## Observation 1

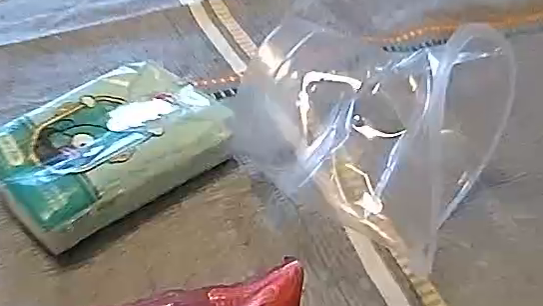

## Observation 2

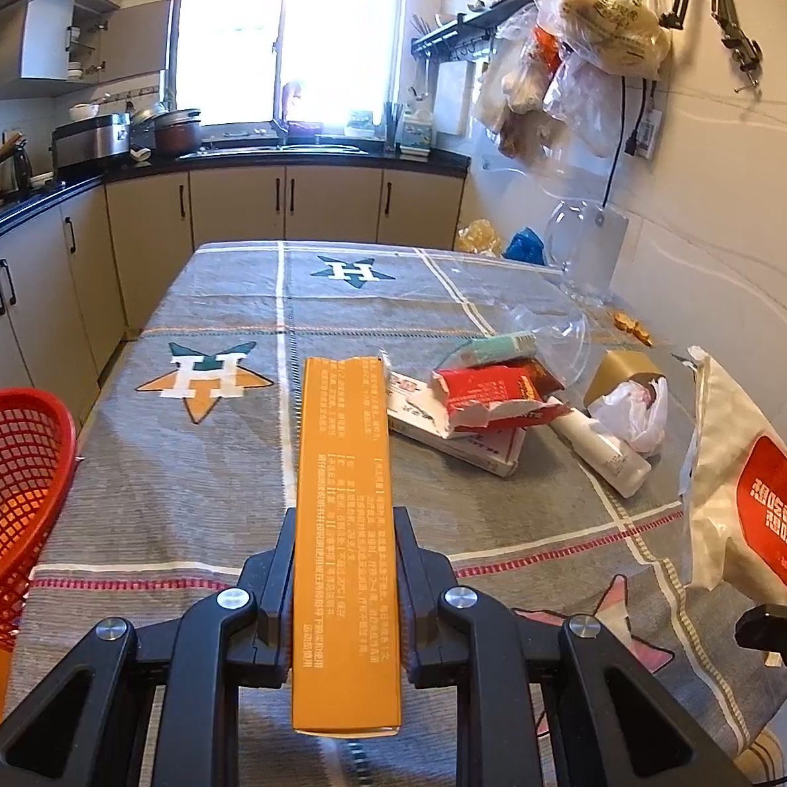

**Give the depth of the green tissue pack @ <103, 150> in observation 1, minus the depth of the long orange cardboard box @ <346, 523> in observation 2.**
10.2 centimeters

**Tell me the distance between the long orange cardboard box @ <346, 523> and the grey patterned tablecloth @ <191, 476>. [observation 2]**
about 15.5 centimeters

